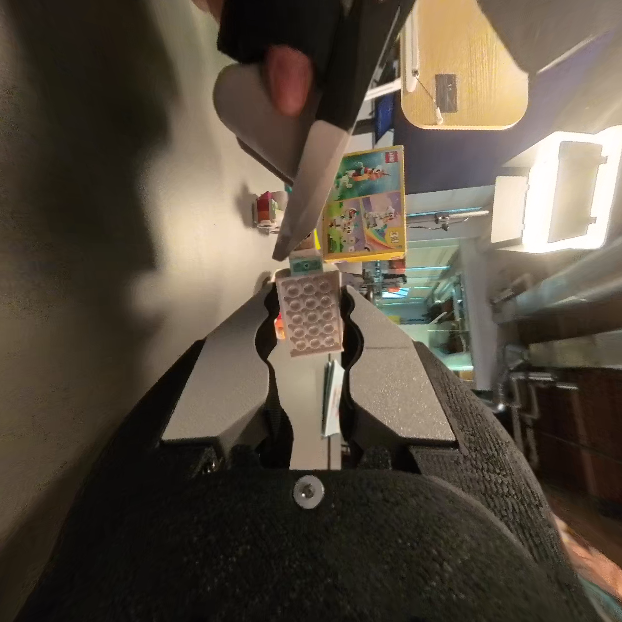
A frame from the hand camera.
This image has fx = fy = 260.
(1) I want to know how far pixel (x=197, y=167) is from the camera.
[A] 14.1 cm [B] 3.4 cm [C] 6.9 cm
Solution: A
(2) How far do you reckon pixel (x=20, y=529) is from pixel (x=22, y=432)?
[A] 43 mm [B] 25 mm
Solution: B
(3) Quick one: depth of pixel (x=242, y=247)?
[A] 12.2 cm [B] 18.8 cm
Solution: B
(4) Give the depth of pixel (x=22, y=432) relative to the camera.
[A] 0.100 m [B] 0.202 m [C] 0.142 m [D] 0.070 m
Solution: D
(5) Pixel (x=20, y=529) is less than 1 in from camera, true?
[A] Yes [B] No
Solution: B
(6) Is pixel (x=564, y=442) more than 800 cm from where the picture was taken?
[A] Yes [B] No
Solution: B
